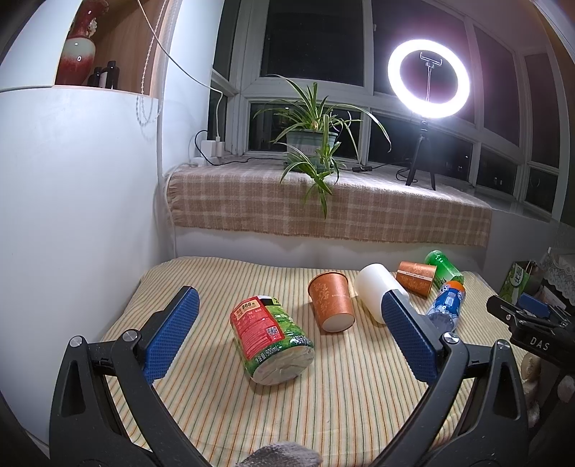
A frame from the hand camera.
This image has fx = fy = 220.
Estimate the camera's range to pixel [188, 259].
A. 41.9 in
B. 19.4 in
B.

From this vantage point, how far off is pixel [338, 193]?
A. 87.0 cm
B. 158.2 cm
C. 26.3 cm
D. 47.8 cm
D.

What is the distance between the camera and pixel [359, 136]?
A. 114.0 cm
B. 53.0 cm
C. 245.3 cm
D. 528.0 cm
A.

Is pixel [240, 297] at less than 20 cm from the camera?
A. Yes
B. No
B.

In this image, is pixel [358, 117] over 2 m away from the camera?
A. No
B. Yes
A.

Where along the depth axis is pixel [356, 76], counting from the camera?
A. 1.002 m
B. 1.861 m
A.

